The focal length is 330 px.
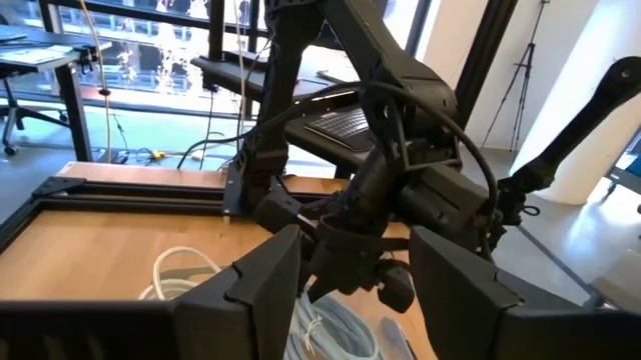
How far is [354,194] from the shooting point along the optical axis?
12.47 inches

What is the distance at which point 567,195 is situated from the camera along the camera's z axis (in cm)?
291.5

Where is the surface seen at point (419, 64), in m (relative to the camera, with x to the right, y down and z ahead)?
(0.089, -0.111, 0.302)

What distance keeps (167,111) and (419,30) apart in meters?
2.544

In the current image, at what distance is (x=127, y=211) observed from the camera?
0.588 metres

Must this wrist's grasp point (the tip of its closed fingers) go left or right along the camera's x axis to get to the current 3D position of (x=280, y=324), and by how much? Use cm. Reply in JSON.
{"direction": "left", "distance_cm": 2.1}

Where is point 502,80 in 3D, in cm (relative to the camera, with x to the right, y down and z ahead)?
(187.7, -108.0, 337.8)

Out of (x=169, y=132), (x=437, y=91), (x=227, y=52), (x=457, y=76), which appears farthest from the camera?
(x=457, y=76)

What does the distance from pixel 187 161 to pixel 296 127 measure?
1736 millimetres

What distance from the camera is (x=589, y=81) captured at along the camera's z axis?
8.268 ft

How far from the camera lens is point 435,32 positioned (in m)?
3.125

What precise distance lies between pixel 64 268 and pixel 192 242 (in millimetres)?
176

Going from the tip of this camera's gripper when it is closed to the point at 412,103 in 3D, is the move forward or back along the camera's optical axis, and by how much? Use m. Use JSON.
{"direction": "forward", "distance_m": 0.156}

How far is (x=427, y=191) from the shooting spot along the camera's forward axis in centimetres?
27.2

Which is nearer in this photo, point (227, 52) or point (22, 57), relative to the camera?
point (227, 52)

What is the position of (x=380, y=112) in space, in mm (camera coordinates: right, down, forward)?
(49, -62, 282)

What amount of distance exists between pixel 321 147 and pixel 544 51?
3.521 meters

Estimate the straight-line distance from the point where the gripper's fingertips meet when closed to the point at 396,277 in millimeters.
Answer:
233

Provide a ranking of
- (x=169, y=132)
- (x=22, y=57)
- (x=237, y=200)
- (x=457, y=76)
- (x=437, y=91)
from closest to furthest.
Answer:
(x=437, y=91) → (x=237, y=200) → (x=22, y=57) → (x=169, y=132) → (x=457, y=76)

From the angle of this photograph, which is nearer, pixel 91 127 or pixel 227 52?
pixel 227 52

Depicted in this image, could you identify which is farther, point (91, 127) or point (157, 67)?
point (157, 67)

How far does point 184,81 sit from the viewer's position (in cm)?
305.8

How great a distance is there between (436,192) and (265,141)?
366mm

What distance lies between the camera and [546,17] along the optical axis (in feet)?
10.193

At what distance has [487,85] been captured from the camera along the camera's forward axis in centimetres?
337.8

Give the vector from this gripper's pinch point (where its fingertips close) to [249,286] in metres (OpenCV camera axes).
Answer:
(-0.025, 0.002, -0.045)

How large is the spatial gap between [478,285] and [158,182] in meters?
0.708
